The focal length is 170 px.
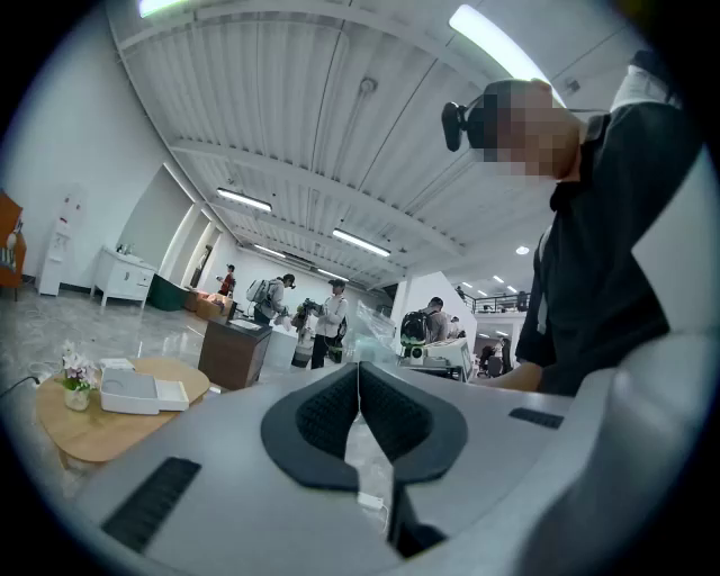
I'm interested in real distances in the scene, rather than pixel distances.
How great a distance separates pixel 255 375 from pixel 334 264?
4.401m

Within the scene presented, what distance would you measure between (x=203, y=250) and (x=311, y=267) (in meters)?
3.564

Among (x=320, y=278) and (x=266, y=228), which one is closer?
(x=266, y=228)

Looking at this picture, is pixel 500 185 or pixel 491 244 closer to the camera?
pixel 500 185

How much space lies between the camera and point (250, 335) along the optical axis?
1302 mm

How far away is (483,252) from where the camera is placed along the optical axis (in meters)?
2.507

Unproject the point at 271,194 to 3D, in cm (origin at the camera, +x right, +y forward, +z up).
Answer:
(-172.3, 291.4, 178.5)

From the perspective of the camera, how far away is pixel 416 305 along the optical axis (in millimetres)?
4419

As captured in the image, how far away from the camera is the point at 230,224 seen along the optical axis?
4.611m

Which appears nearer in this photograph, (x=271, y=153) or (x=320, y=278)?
(x=271, y=153)

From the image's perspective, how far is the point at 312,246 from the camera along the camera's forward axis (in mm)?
5026

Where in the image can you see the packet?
(376, 338)

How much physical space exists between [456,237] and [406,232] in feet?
2.998

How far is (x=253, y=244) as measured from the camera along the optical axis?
5119 mm

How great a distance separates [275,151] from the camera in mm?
1884

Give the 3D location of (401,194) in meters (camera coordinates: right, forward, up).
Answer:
(0.596, 2.209, 1.282)

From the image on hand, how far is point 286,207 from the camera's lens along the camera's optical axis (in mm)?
3284

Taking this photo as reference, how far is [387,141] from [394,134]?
11.6cm
